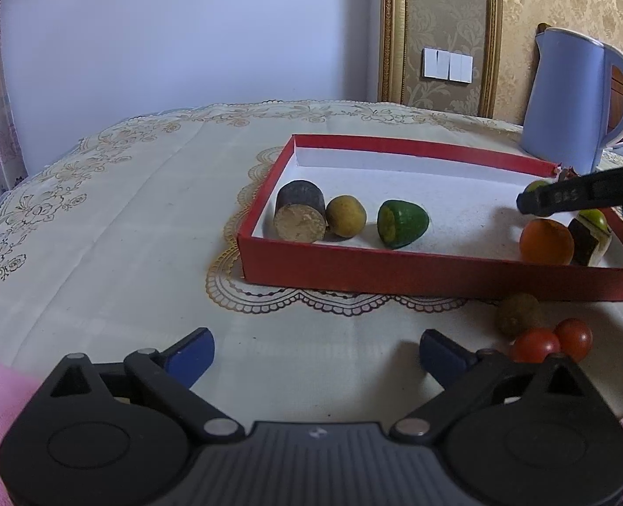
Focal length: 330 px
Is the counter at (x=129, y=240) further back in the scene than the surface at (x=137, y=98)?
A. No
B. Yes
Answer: A.
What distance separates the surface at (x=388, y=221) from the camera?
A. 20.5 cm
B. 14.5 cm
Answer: A.
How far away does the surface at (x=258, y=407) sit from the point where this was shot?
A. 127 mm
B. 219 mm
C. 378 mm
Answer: A.
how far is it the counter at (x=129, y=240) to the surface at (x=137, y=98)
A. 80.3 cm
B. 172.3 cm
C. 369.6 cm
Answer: A.
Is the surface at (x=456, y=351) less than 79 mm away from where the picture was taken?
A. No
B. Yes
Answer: A.
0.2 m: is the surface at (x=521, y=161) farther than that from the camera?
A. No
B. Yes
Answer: B.
